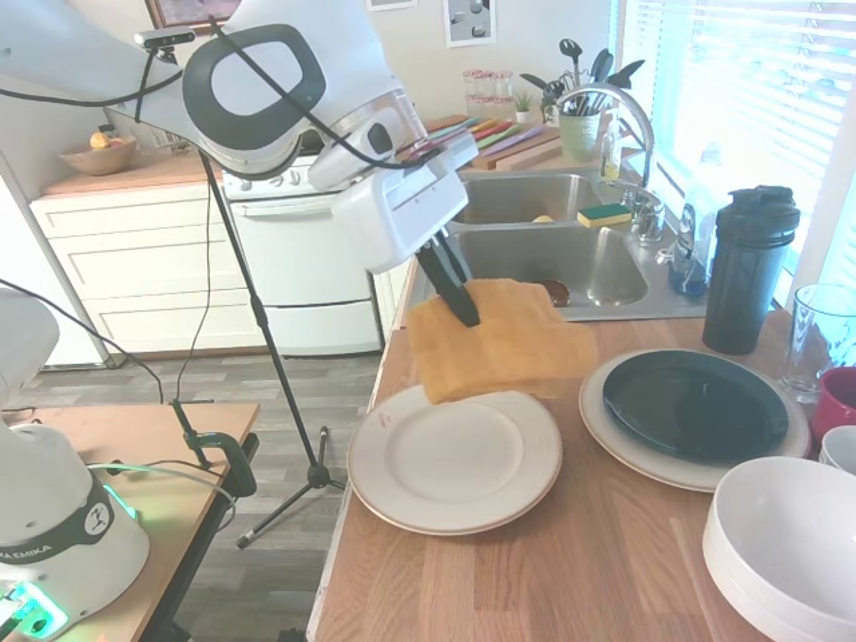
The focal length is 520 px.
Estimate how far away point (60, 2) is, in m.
0.43
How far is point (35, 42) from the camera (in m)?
0.42
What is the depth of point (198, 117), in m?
0.40
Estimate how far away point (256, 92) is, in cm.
40.0
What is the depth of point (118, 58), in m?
0.47
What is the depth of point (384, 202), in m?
0.42
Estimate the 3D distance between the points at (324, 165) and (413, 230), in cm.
9.0
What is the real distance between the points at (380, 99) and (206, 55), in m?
0.14
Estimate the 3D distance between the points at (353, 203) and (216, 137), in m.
0.12
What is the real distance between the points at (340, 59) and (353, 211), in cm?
12.7
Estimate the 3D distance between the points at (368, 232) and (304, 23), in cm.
17.3
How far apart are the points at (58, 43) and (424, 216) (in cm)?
33.5
